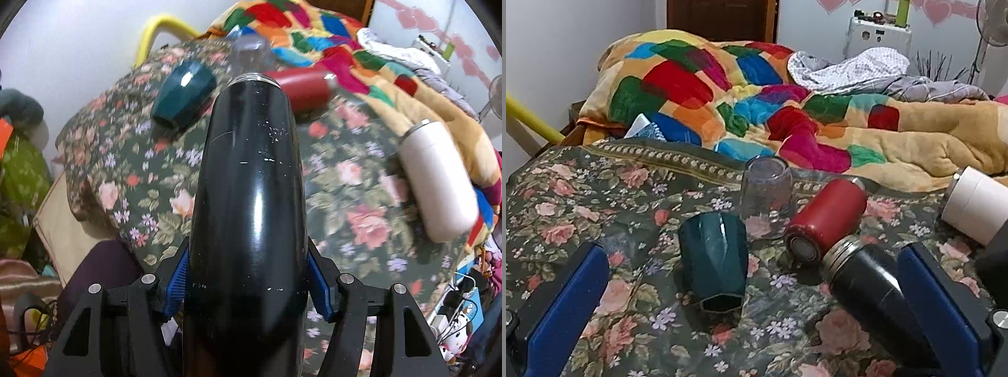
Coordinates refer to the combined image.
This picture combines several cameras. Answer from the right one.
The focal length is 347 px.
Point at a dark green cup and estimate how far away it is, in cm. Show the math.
Pixel: (714, 261)
Endpoints: (681, 264), (748, 261)
Apparent span = sqrt((748 - 681)^2 + (264 - 261)^2) = 67 px
Real span ≈ 6.6 cm
Distance = focal length * real span / apparent span = 347 * 6.6 / 67 = 34.2 cm
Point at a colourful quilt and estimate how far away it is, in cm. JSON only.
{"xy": [781, 117], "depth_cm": 84.6}
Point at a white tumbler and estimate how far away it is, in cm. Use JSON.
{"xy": [984, 209], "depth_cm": 36.2}
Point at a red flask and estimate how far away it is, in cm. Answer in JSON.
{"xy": [824, 221], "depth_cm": 36.3}
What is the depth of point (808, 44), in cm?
221.4
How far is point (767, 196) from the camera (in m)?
0.39
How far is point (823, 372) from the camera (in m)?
0.27
